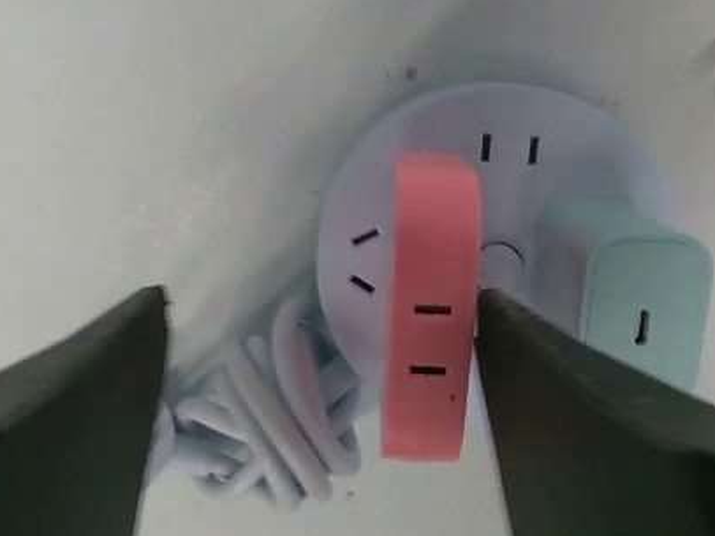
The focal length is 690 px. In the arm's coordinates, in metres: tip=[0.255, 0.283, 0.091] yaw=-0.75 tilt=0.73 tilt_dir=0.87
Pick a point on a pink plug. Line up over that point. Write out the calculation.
Pink plug: at (428, 307)
Spot straight below the gripper: (329, 260)
Error right in the image ≈ 0.021 m
Error up in the image ≈ 0.002 m
Image right, in the arm's axes = (cos(yaw), sin(yaw)) = (cos(-0.75), sin(-0.75)) = (0.732, -0.682)
Image up, in the arm's axes = (-sin(yaw), cos(yaw)) = (0.682, 0.732)
Move = error right × image right + error up × image up = 0.021 × (0.732, -0.682) + 0.002 × (0.682, 0.732) = (0.017, -0.013) m
Target = tip + move = (0.255, 0.283) + (0.017, -0.013) = (0.272, 0.270) m
Length of the move = √(0.017² + (-0.013)²) = 0.021 m
Lined up before the move (within 0.02 m)? 0.021 ≥ 0.02, so no
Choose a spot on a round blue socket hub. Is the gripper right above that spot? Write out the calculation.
Round blue socket hub: at (434, 120)
Spot straight below the gripper: (329, 260)
Error right in the image ≈ 0.028 m
Error up in the image ≈ 0.038 m
Image right, in the arm's axes = (cos(yaw), sin(yaw)) = (cos(-0.75), sin(-0.75)) = (0.732, -0.682)
Image up, in the arm's axes = (-sin(yaw), cos(yaw)) = (0.682, 0.732)
Move = error right × image right + error up × image up = 0.028 × (0.732, -0.682) + 0.038 × (0.682, 0.732) = (0.046, 0.009) m
Target = tip + move = (0.255, 0.283) + (0.046, 0.009) = (0.301, 0.292) m
Length of the move = √(0.046² + 0.009²) = 0.047 m
Lined up (within 0.02 m)? 0.047 ≥ 0.02, so no
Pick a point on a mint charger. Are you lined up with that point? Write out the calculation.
Mint charger: at (627, 298)
Spot straight below the gripper: (329, 260)
Error right in the image ≈ 0.066 m
Error up in the image ≈ 0.000 m
Image right, in the arm's axes = (cos(yaw), sin(yaw)) = (cos(-0.75), sin(-0.75)) = (0.732, -0.682)
Image up, in the arm's axes = (-sin(yaw), cos(yaw)) = (0.682, 0.732)
Move = error right × image right + error up × image up = 0.066 × (0.732, -0.682) + 0.000 × (0.682, 0.732) = (0.048, -0.045) m
Target = tip + move = (0.255, 0.283) + (0.048, -0.045) = (0.303, 0.238) m
Length of the move = √(0.048² + (-0.045)²) = 0.066 m
Lined up (within 0.02 m)? 0.066 ≥ 0.02, so no
